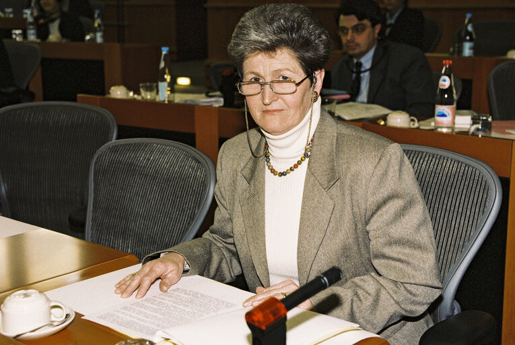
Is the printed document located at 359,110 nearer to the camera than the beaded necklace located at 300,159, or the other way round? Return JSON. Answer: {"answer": "beaded necklace"}
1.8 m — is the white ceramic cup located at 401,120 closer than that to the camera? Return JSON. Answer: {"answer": false}
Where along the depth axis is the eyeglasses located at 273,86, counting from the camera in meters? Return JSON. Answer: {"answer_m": 2.17}
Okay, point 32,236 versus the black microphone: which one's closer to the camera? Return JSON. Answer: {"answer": "black microphone"}
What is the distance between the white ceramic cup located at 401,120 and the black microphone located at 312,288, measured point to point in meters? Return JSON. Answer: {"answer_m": 1.54}
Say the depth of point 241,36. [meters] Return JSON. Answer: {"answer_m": 2.17}
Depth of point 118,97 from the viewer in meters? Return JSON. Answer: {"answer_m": 3.76}
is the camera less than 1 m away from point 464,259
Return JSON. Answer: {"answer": false}
